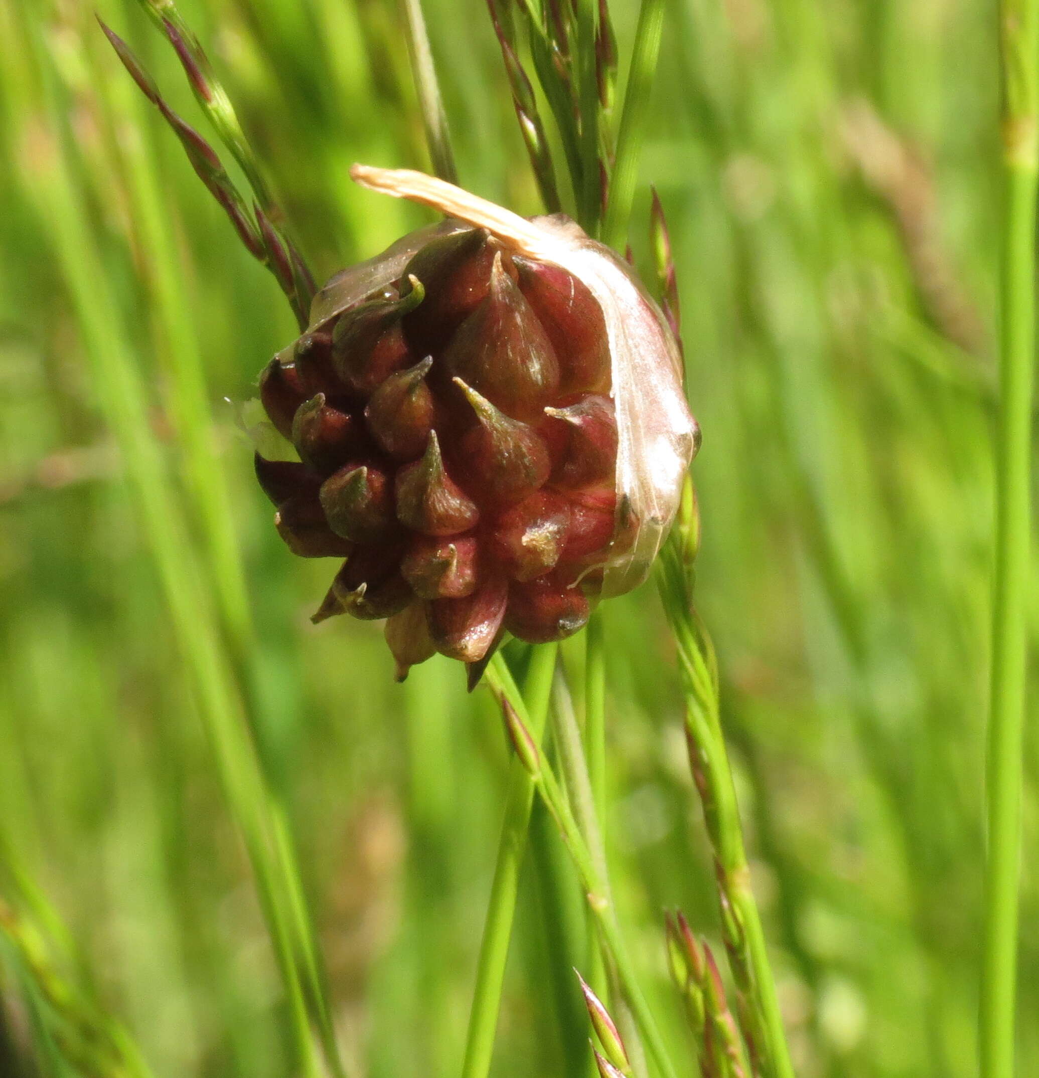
- the curved papery sheath distance from viewpoint: 8.1 centimetres
